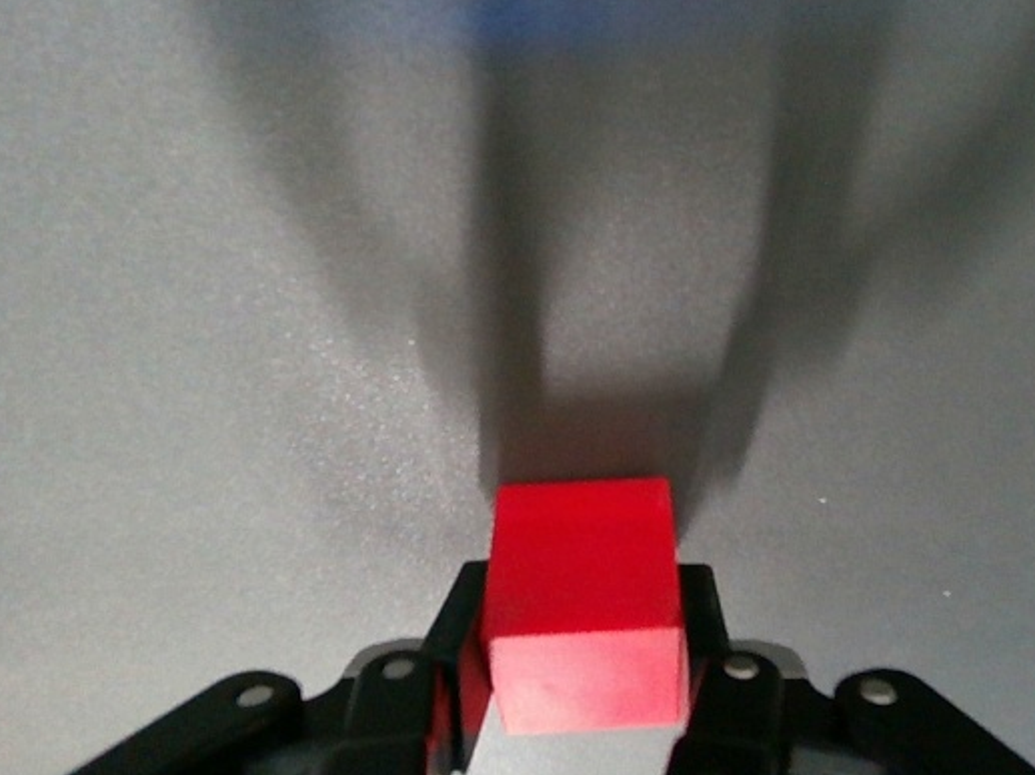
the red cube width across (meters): 0.034
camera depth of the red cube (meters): 0.134
